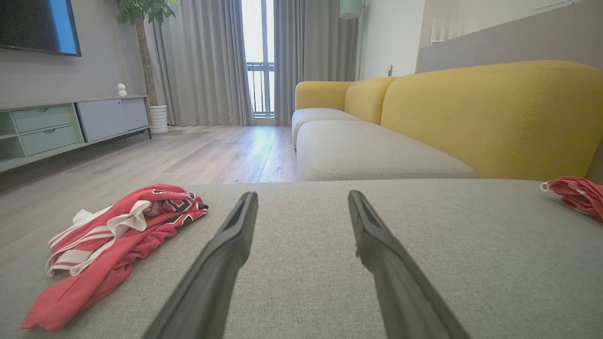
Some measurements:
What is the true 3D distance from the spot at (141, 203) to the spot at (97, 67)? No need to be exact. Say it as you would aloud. three hundred seven centimetres
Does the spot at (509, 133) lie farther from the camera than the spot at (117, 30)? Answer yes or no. no
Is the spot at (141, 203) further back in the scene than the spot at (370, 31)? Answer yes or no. no
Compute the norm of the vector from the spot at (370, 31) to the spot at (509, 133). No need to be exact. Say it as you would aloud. two hundred seventy-five centimetres
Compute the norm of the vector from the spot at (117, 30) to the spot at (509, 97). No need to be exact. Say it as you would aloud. three hundred sixty-seven centimetres
